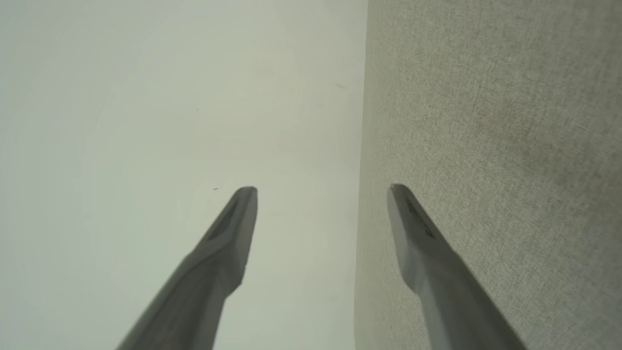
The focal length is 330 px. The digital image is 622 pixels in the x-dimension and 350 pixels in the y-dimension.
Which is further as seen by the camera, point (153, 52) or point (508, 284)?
point (153, 52)

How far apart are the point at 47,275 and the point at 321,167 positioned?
0.60m

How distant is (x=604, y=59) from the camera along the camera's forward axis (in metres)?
0.09

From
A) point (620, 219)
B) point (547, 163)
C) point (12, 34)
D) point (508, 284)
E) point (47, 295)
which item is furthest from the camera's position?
point (47, 295)

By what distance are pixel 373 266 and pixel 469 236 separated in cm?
25.5

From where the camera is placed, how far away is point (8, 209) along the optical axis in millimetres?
605

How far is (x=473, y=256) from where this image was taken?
0.17 metres

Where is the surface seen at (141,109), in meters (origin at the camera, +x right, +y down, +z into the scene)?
(-0.283, -0.110, 0.566)

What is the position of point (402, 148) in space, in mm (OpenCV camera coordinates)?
(78, -23, 272)

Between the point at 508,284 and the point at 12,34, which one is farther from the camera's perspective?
the point at 12,34

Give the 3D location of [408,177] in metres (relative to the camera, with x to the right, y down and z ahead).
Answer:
(0.081, 0.002, 0.263)

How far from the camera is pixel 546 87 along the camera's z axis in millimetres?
116

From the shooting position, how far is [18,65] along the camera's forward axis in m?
0.52

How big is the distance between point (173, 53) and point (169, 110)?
94mm

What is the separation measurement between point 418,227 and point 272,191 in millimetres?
571

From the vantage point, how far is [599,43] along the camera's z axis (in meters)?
0.10

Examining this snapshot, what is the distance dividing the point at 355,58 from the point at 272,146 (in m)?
0.21

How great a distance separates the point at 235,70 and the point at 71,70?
0.824ft

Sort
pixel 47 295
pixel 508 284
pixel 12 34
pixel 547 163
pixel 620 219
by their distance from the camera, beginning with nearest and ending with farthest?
pixel 620 219 < pixel 547 163 < pixel 508 284 < pixel 12 34 < pixel 47 295

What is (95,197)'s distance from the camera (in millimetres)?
617

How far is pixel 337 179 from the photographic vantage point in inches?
25.61

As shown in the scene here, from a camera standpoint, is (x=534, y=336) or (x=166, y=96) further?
(x=166, y=96)

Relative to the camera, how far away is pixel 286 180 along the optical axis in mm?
640
